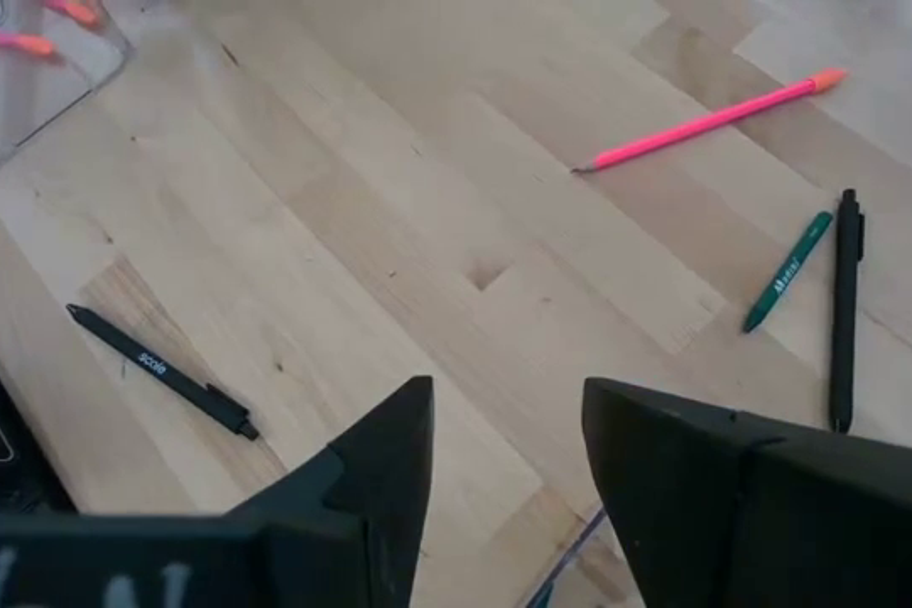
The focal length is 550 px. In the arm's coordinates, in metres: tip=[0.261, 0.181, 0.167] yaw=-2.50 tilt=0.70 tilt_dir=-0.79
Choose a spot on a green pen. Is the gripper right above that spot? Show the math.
Green pen: pixel (814, 230)
Spot straight below the gripper: (524, 455)
Gap right in the image ≈ 0.171 m
Gap up in the image ≈ 0.125 m
Image right, in the arm's axes = (cos(yaw), sin(yaw)) = (cos(-2.50), sin(-2.50)) = (-0.801, -0.598)
Image up, in the arm's axes = (-sin(yaw), cos(yaw)) = (0.598, -0.801)
Move = gap right · image right + gap up · image up = 0.171 · (-0.801, -0.598) + 0.125 · (0.598, -0.801) = (-0.062, -0.202) m
New position = tip + move = (0.261, 0.181) + (-0.062, -0.202) = (0.199, -0.021) m
Distance to move = √((-0.062)² + (-0.202)²) = 0.211 m
Lined up (within 0.02 m)? 0.211 ≥ 0.02, so no
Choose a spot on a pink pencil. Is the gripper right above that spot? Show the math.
Pink pencil: pixel (819, 83)
Spot straight below the gripper: (524, 455)
Gap right in the image ≈ 0.194 m
Gap up in the image ≈ 0.227 m
Image right, in the arm's axes = (cos(yaw), sin(yaw)) = (cos(-2.50), sin(-2.50)) = (-0.801, -0.598)
Image up, in the arm's axes = (-sin(yaw), cos(yaw)) = (0.598, -0.801)
Move = gap right · image right + gap up · image up = 0.194 · (-0.801, -0.598) + 0.227 · (0.598, -0.801) = (-0.020, -0.298) m
New position = tip + move = (0.261, 0.181) + (-0.020, -0.298) = (0.241, -0.117) m
Distance to move = √((-0.020)² + (-0.298)²) = 0.299 m
Lined up (within 0.02 m)? 0.299 ≥ 0.02, so no
